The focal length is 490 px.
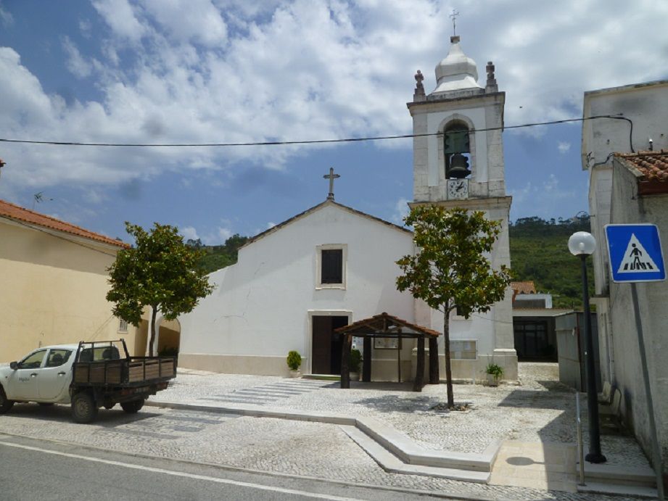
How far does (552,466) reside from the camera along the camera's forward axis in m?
7.14

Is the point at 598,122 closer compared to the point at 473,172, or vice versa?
the point at 598,122

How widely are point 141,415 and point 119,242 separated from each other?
12.1 m

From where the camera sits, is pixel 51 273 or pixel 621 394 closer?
pixel 621 394

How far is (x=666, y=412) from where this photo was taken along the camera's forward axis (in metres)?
6.10

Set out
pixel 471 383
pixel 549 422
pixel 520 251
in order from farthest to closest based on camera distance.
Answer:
pixel 520 251 > pixel 471 383 > pixel 549 422

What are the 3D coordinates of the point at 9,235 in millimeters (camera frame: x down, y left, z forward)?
(-509, 11426, 17179)

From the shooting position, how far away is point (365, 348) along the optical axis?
1775cm

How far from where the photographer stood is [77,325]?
19649 millimetres

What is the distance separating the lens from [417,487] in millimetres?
6450

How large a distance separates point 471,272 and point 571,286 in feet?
151

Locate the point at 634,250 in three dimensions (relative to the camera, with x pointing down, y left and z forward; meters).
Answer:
(0.00, -3.30, 5.37)

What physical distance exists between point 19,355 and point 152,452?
1220 cm

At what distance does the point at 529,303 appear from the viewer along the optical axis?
33197 millimetres

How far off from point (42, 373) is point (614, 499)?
10853 millimetres

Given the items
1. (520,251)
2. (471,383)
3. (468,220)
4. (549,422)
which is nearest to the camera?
(549,422)

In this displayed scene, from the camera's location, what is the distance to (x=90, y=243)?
20.2m

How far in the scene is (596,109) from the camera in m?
13.7

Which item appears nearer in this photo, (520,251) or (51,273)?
(51,273)

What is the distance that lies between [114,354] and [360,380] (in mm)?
9139

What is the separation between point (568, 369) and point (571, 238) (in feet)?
34.5

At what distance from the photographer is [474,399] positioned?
43.8 ft

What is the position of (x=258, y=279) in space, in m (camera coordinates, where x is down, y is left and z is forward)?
(1.23, 3.19, 20.65)
